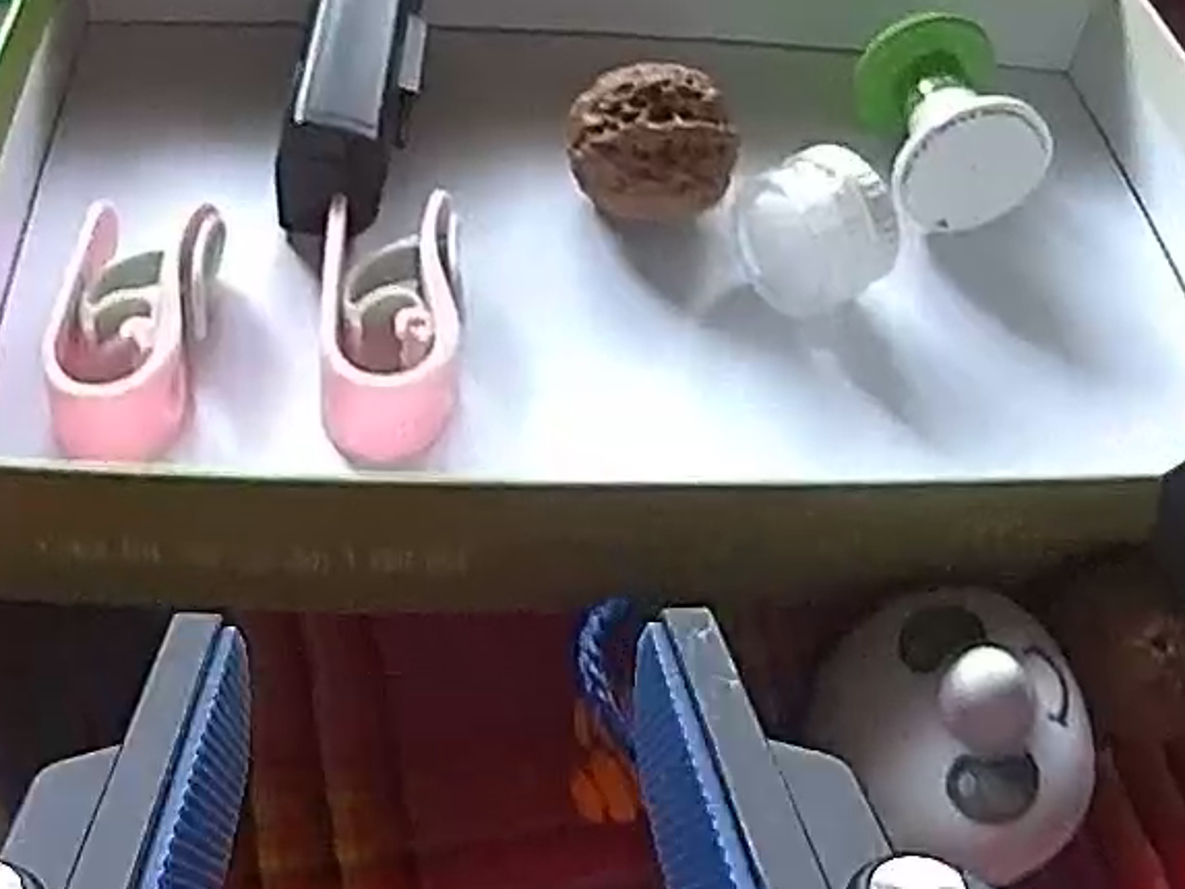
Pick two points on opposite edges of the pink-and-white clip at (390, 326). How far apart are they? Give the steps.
Physical size ≈ 2.3 cm
Edge pixels: (321, 326), (462, 326)
Size in pixels = 462 − 321 = 141 px
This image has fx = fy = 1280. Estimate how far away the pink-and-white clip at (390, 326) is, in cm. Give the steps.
Distance from the camera = focal length × physical size ÷ size in pixels = 1280 × 2.3 ÷ 141 = 20.9 cm
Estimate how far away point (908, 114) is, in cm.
24.2
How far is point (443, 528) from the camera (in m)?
0.163
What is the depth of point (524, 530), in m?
0.163
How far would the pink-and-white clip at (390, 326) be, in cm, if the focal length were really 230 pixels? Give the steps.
Distance from the camera = focal length × physical size ÷ size in pixels = 230 × 2.3 ÷ 141 = 3.8 cm
